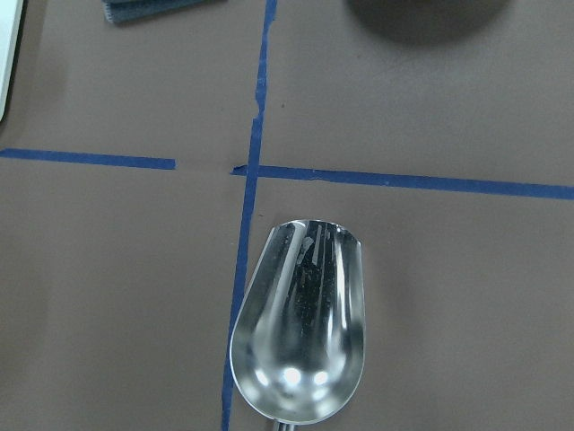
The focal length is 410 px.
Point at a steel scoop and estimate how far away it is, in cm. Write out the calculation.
Pixel: (298, 338)
Edge pixels: (235, 325), (364, 325)
Apparent span = 364 − 235 = 129 px
True span ≈ 10.1 cm
Depth = focal length × true span / apparent span = 410 × 10.1 / 129 = 32.1 cm
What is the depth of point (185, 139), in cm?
36.9
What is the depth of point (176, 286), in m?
0.363
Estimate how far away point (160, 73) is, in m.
0.378
